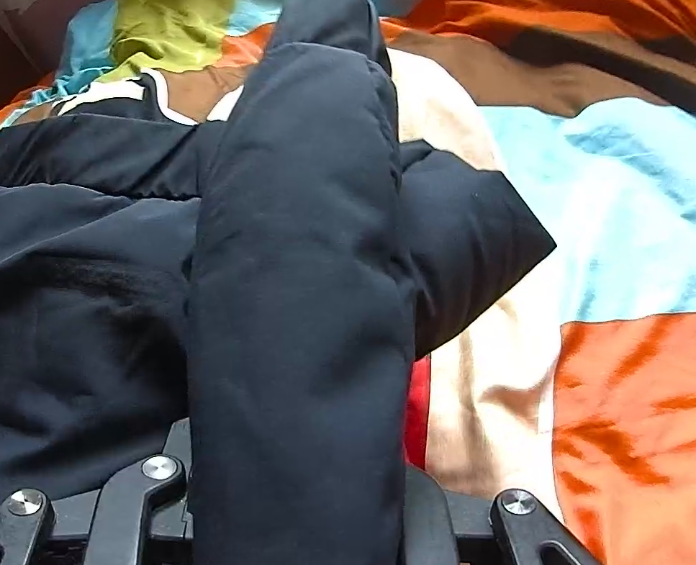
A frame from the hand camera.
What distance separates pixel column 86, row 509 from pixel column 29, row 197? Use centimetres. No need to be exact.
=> Approx. 15 cm
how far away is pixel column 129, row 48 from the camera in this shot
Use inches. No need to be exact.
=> Approx. 25 in
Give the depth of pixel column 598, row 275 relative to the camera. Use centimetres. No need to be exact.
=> Approx. 25 cm
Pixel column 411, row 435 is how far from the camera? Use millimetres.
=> Approx. 219 mm
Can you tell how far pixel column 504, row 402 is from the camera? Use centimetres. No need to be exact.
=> Approx. 22 cm
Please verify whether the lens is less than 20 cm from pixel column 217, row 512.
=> Yes
